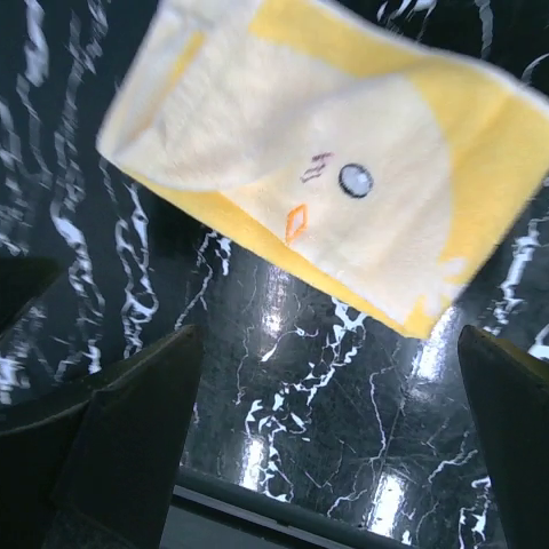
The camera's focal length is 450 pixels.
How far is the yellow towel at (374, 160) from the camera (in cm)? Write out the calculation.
Actual span ≈ 24.1 cm
Edge pixels: (146, 38), (504, 230)
Span in pixels = √((504 − 146)² + (230 − 38)²) = 406 px
Depth = focal length × actual span / span in pixels = 450 × 24.1 / 406 = 26.7 cm
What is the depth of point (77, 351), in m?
0.363
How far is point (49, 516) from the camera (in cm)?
7.1
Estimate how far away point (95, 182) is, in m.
0.317
